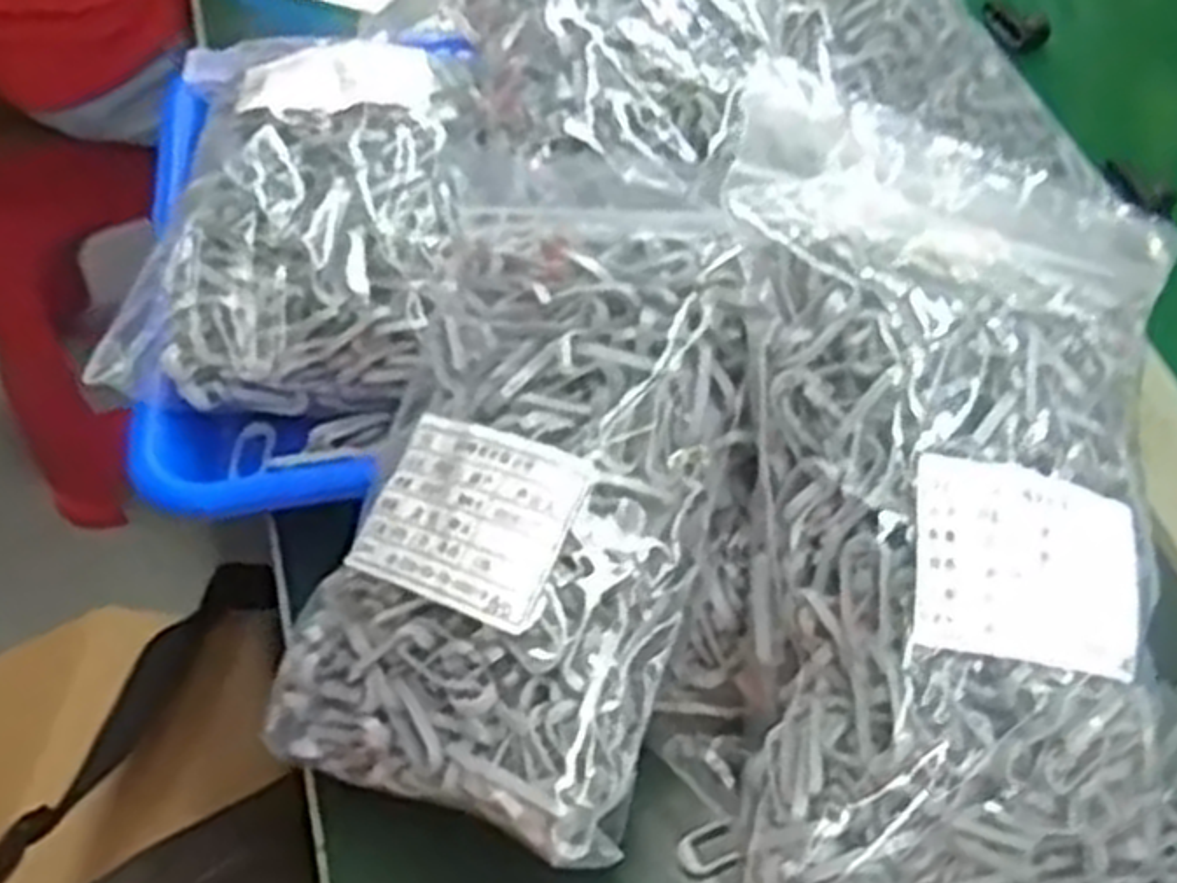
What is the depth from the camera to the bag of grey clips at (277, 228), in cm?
50.3
